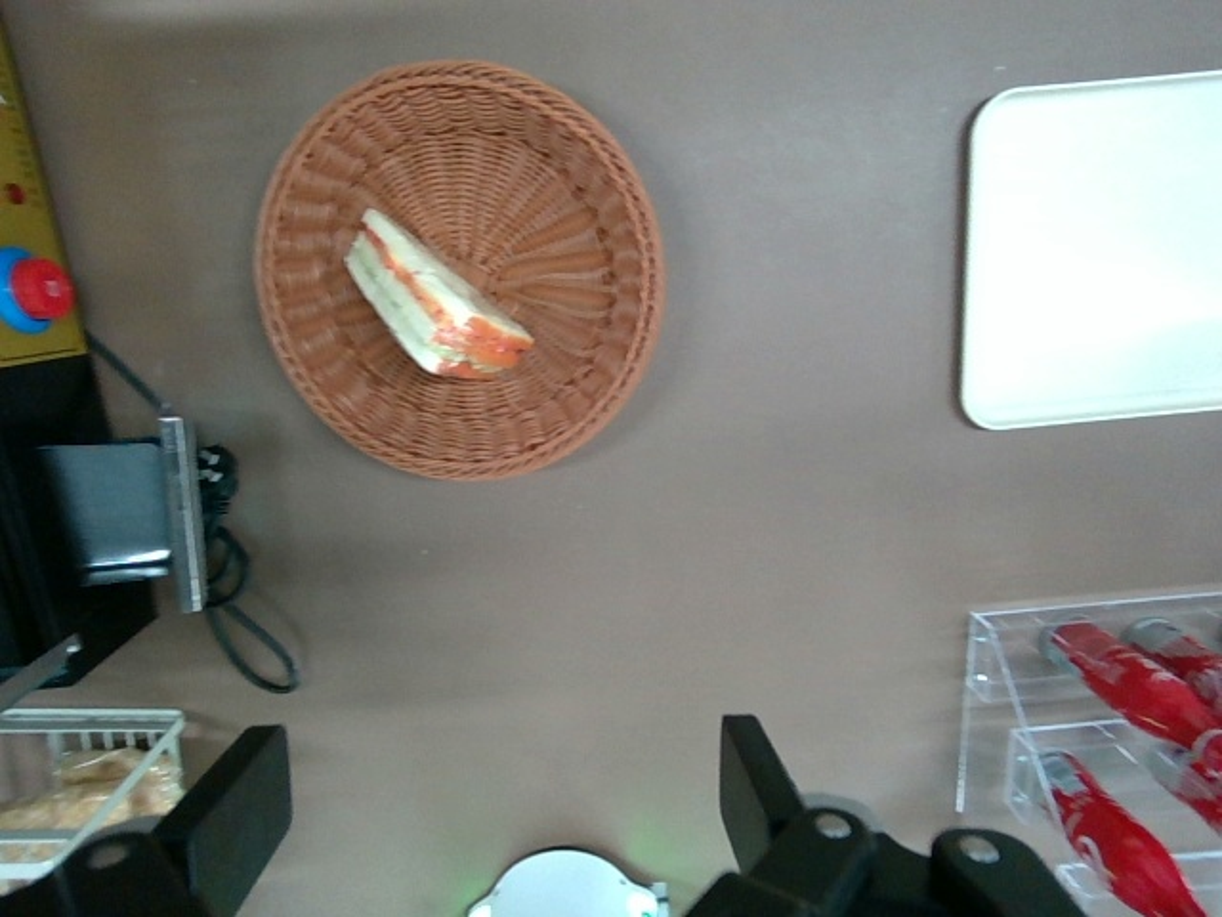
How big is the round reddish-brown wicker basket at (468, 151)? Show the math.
Physical span ~ 29.1 cm
Edge pixels: (460, 62), (460, 478)
Apparent span = 478 - 62 = 416 px
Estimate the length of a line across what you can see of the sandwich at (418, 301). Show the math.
Physical span ~ 14.6 cm
Edge pixels: (352, 246), (501, 371)
Apparent span = sqrt((501 - 352)**2 + (371 - 246)**2) = 194 px
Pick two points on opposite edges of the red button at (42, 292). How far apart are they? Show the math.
Physical span ~ 4.1 cm
Edge pixels: (42, 258), (42, 318)
Apparent span = 318 - 258 = 60 px
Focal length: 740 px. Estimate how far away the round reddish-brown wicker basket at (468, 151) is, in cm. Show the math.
Depth = focal length * physical span / apparent span = 740 * 29.1 / 416 = 51.8 cm
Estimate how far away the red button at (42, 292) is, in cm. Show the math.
Depth = focal length * physical span / apparent span = 740 * 4.1 / 60 = 50.6 cm
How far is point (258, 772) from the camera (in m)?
0.131
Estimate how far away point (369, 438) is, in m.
0.562
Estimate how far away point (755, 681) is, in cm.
68.9
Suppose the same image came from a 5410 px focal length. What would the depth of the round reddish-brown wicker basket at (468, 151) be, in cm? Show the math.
Depth = focal length * physical span / apparent span = 5410 * 29.1 / 416 = 378.4 cm
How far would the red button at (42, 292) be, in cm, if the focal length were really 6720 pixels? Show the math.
Depth = focal length * physical span / apparent span = 6720 * 4.1 / 60 = 459.2 cm
